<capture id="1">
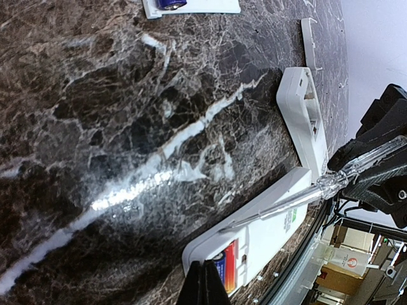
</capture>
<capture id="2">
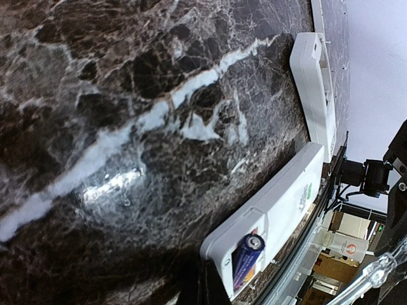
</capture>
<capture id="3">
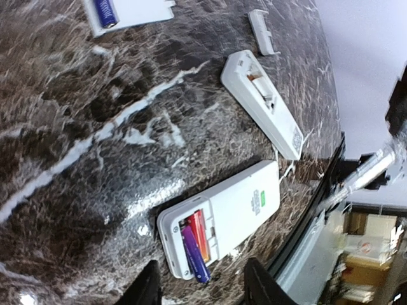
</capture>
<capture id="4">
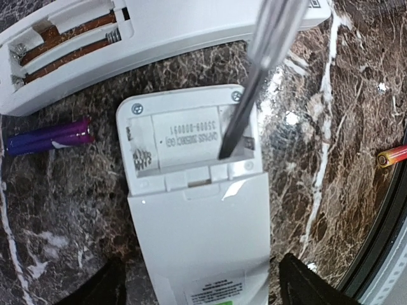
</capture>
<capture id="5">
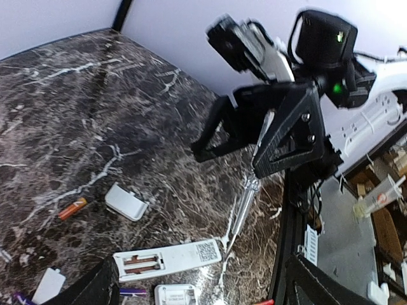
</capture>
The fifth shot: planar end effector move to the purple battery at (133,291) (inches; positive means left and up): [+3.1, -5.9]
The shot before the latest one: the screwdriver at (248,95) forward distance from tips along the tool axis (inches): 0.8
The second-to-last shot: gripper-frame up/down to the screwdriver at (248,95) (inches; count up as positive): +2.9
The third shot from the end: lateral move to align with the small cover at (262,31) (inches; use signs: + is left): -2.7
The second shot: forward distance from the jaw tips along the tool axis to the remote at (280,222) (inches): 1.2
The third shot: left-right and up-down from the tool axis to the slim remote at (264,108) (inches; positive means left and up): [-2.1, +1.9]
